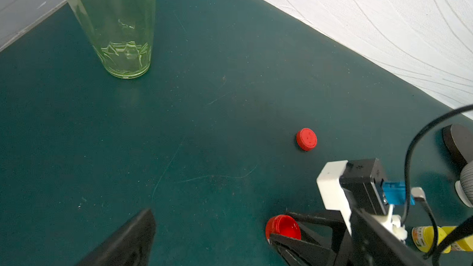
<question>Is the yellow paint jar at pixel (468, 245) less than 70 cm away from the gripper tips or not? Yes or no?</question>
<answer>yes</answer>
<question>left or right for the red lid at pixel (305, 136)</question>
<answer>right</answer>
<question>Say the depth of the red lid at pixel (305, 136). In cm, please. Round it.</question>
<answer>33</answer>
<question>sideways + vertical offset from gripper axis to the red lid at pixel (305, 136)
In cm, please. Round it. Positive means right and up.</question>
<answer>(8, -10)</answer>
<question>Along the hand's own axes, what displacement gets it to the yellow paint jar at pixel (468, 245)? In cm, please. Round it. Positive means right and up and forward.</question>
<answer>(33, -23, 13)</answer>
